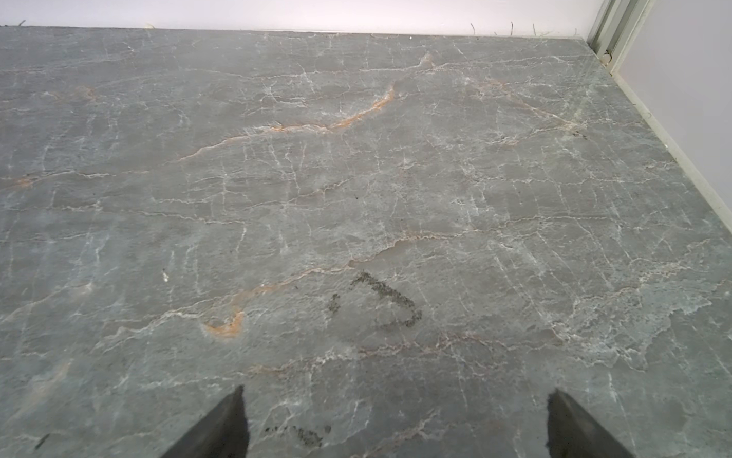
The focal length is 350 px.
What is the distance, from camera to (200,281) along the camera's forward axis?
19.9 centimetres

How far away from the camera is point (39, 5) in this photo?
15.30 inches

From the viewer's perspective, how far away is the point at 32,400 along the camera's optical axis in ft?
0.553

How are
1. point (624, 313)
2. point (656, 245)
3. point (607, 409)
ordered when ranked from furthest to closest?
point (656, 245)
point (624, 313)
point (607, 409)

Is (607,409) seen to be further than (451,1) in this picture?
No

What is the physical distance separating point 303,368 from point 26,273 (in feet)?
0.536

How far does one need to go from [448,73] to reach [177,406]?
1.008 feet

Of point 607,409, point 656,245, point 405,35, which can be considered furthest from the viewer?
point 405,35

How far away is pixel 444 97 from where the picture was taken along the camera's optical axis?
29.4 cm

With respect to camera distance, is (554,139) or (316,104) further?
(316,104)

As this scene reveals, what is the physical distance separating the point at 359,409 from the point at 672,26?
38.8 cm

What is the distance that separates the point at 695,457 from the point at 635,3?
38.4 centimetres

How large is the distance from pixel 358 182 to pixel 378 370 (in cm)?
11.8

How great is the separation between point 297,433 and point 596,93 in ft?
1.128

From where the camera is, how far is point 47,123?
0.283 meters

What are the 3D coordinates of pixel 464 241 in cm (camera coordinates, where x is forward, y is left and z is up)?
(20.8, -6.1, -0.7)

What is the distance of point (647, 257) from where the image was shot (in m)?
0.197

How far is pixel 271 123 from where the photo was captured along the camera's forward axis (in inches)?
10.93

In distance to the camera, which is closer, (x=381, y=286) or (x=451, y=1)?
(x=381, y=286)

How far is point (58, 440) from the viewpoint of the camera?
0.159m

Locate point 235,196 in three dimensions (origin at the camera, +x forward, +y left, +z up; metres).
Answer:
(0.235, 0.084, 0.021)

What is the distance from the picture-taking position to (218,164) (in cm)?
25.2

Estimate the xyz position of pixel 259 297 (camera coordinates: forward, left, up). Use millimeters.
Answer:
(192, 56, -34)
